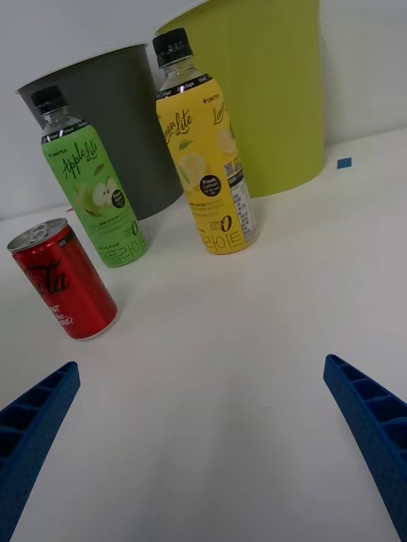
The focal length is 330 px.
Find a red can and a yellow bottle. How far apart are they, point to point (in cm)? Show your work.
Red can: at (64, 279), depth ≈ 27.8 cm
Yellow bottle: at (208, 158), depth ≈ 30.5 cm
Offset across the image ≈ 16.4 cm
Depth offset = 30.5 − 27.8 = 2.7 cm
Straight-line distance = √(offset across the image² + depth offset²) = √(16.4² + 2.7²) = 16.6 cm
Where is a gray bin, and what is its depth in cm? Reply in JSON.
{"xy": [128, 111], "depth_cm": 46.5}
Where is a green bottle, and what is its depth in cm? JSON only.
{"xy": [92, 192], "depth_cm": 37.1}
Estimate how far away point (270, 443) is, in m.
0.179
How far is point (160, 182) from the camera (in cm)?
53.6
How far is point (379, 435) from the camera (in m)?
0.096
